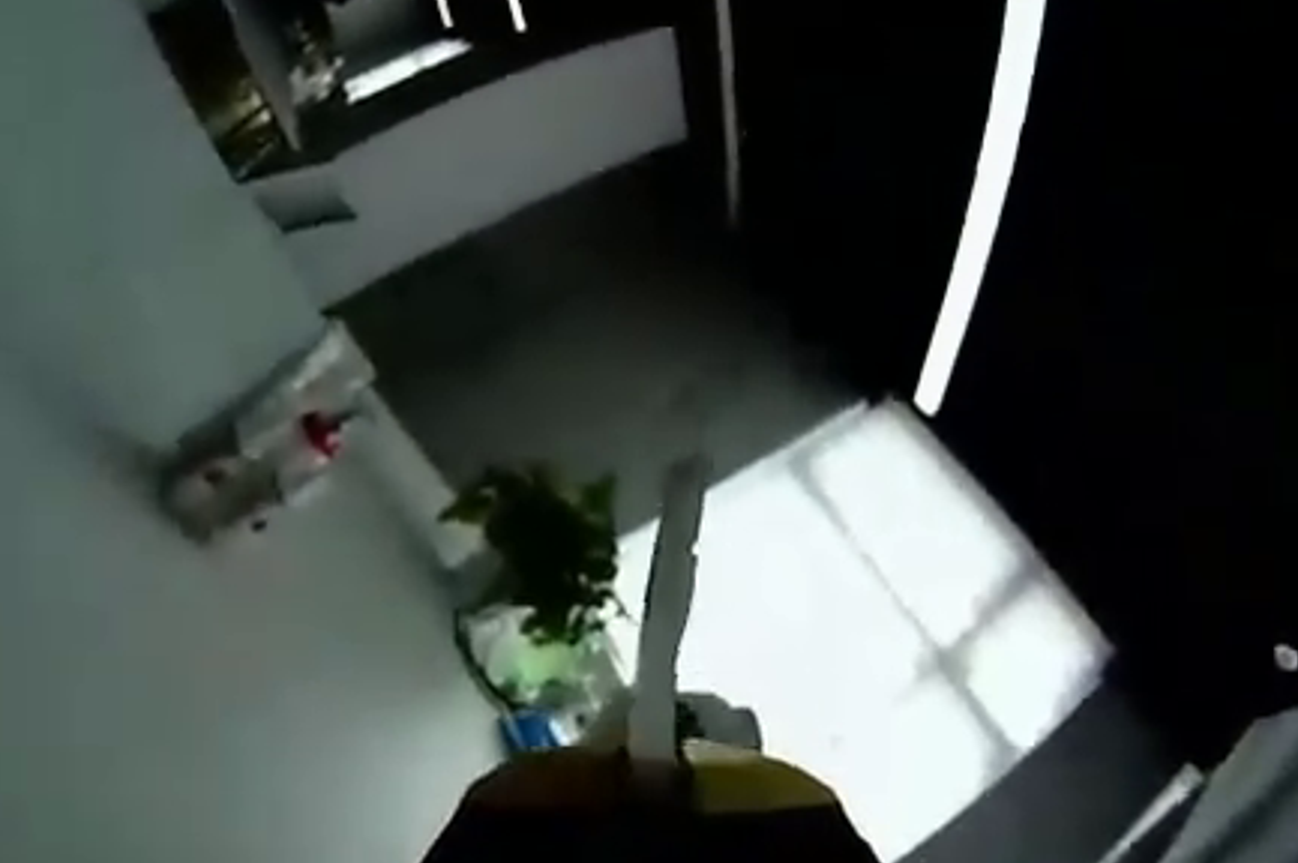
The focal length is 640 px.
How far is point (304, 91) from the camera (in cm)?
356.1
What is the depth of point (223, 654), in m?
0.341
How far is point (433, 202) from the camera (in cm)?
276.1
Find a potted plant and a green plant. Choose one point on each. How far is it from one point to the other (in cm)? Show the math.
Potted plant: pixel (541, 606), depth ≈ 111.0 cm
Green plant: pixel (547, 531), depth ≈ 113.1 cm
Difference across the image ≈ 13.5 cm
Depth difference = 113.1 - 111.0 = 2.1 cm
Total distance = √(difference across the image² + depth difference²) = √(13.5² + 2.1²) = 13.7 cm
